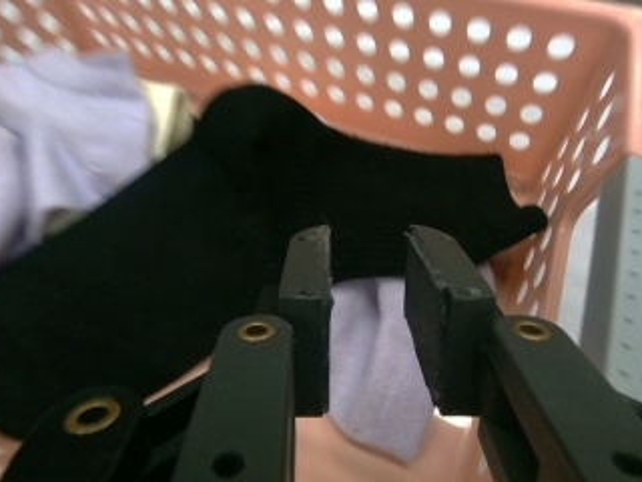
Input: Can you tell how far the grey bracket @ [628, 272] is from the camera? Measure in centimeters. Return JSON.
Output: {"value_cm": 9.5}
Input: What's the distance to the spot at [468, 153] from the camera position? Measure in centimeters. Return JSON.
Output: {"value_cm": 19.9}
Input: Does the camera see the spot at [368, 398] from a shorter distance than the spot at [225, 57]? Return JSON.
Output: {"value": true}
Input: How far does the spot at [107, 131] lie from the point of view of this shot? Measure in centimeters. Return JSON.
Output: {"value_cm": 18.8}
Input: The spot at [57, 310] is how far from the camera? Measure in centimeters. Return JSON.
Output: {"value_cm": 18.0}
